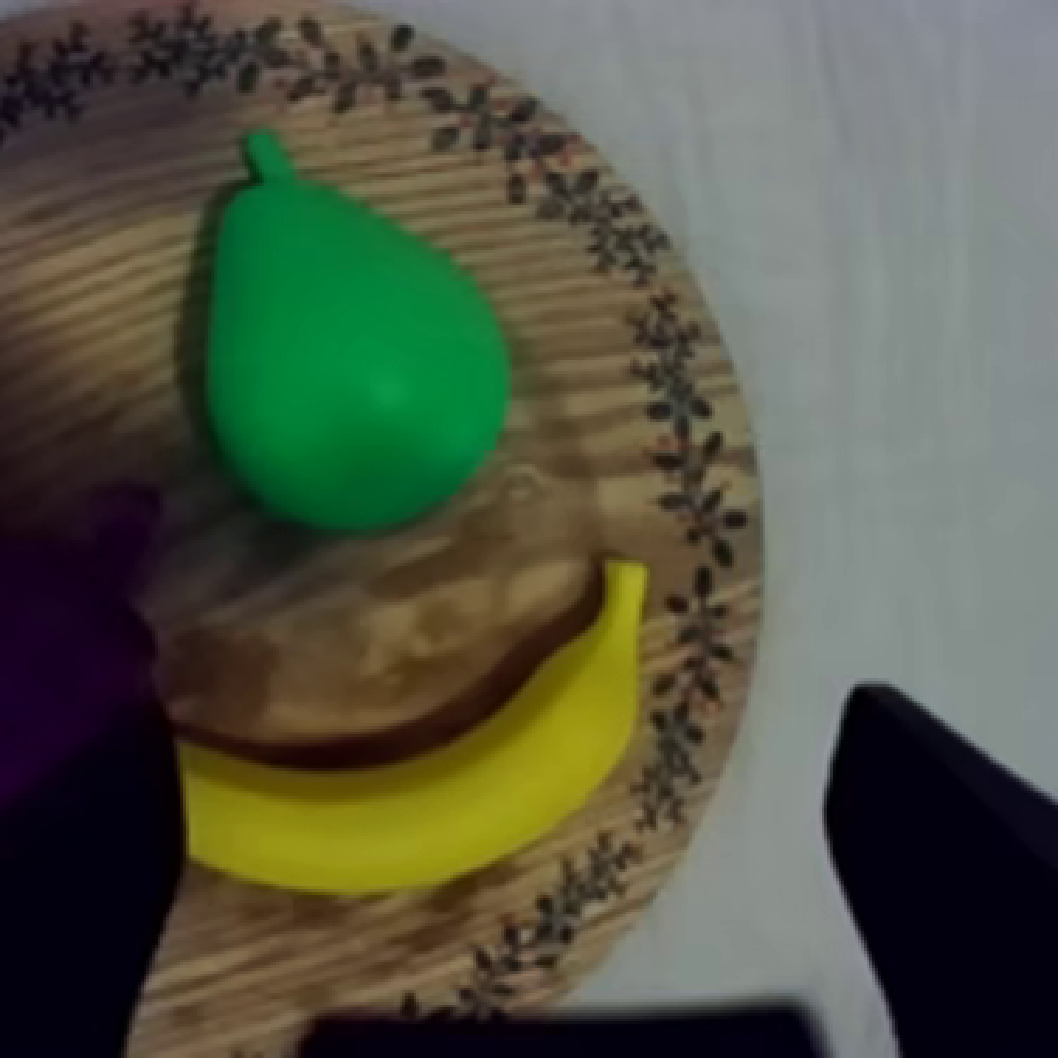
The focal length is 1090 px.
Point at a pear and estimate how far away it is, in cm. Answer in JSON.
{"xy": [353, 333], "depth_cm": 23.1}
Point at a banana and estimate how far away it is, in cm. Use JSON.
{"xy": [386, 828], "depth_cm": 27.2}
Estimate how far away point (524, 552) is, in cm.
31.3
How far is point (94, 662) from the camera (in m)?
0.228
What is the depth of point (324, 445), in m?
0.237
